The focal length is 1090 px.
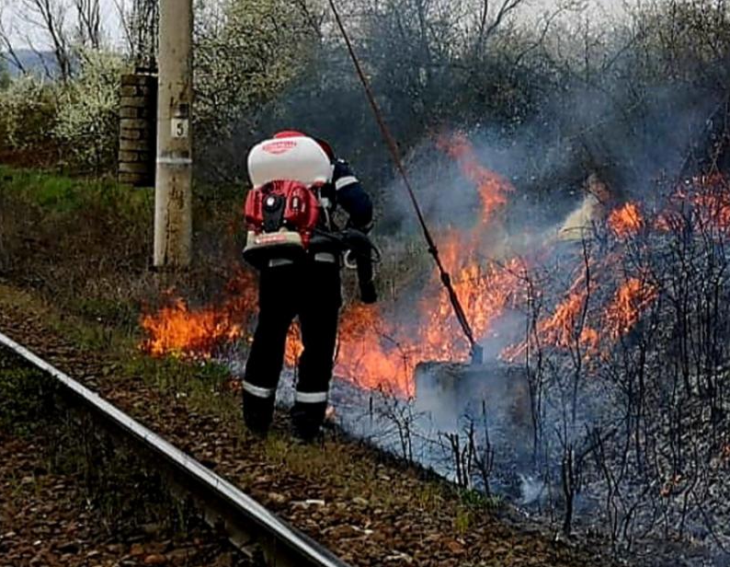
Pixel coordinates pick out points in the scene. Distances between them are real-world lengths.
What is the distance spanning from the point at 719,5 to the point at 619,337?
400cm

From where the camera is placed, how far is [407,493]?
20.8ft

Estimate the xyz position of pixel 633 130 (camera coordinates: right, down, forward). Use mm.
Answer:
(2585, -1477, 10493)

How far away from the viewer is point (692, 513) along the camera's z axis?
239 inches

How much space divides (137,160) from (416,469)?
7.12m

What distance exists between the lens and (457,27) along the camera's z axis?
46.9 feet

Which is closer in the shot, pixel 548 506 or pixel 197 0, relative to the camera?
pixel 548 506

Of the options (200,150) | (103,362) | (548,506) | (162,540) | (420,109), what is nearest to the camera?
(162,540)

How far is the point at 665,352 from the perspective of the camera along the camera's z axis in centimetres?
802

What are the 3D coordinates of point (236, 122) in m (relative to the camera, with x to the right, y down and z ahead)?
(-2.00, -2.51, 17.00)

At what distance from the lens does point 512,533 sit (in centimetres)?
582

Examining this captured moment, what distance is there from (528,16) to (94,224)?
7007mm

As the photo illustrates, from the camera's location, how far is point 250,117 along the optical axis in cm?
1686

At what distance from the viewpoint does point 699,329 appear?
7816 millimetres

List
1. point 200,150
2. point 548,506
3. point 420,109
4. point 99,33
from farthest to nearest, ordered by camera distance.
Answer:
point 99,33 → point 200,150 → point 420,109 → point 548,506

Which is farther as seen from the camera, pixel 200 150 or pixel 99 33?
pixel 99 33

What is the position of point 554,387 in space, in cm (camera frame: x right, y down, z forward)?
(143, 78, 819)

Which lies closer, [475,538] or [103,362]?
[475,538]

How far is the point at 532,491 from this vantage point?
6.84 metres

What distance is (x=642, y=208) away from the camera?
9.33 metres

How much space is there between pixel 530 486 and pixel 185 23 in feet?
24.9

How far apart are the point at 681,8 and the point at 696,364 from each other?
4.58 m

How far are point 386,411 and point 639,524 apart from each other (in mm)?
2577
